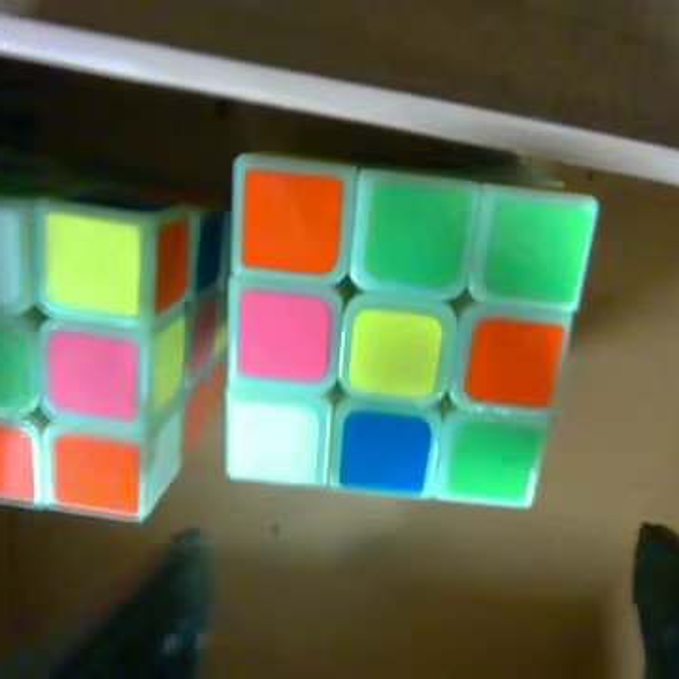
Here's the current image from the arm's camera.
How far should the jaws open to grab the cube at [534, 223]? 0.7 inches
